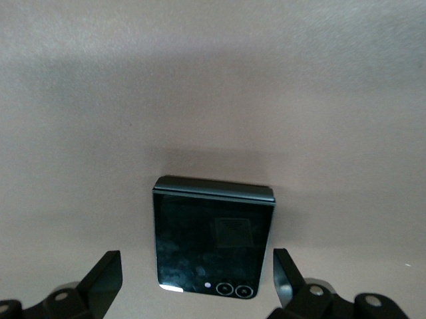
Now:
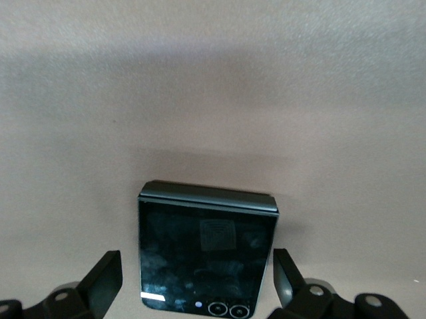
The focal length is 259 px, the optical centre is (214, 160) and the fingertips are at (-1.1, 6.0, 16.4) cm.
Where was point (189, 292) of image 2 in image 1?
[199, 274]
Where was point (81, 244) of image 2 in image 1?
[104, 232]
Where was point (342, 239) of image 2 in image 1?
[336, 226]
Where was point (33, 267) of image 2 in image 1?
[64, 252]
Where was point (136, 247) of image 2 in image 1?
[152, 234]
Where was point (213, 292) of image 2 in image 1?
[220, 274]
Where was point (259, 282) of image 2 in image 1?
[261, 265]
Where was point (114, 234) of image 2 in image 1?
[133, 224]
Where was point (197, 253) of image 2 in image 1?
[205, 238]
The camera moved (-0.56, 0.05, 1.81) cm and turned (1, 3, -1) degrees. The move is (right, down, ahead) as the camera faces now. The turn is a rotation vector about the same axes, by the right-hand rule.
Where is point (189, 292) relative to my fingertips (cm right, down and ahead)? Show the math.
In image 1: (199, 274)
Lens distortion: small, but there's too little parallax to triangulate reliably
Estimated depth: about 15.1 cm
Right of the camera = (x - centre x) * depth / focal length = (189 - 214) * 15.1 / 259 = -1.5 cm
Down from the camera = (y - centre y) * depth / focal length = (292 - 160) * 15.1 / 259 = 7.7 cm
Offset = (right, down, depth) - fingertips = (-1.5, 7.7, 15.1) - (-1.1, 6.0, 16.4) = (-0.4, 1.7, -1.3) cm
Would the fingertips close on that exact spot? maybe
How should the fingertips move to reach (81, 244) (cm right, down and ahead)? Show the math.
In image 1: (104, 232)
Lens distortion: small
Corrected for the turn = (104, 232) rotated by (-1, -3, 1) degrees = (86, 237)
Shift in y = 237 - 244 = -7 px, too small to triangulate
Estimated depth: about 16.1 cm
Right of the camera: about -8.4 cm
Down from the camera: about 5.3 cm
Offset = (right, down, depth) - fingertips = (-8.4, 5.3, 16.1) - (-1.1, 6.0, 16.4) = (-7.3, -0.7, -0.3) cm
Would the fingertips close on that exact spot? no
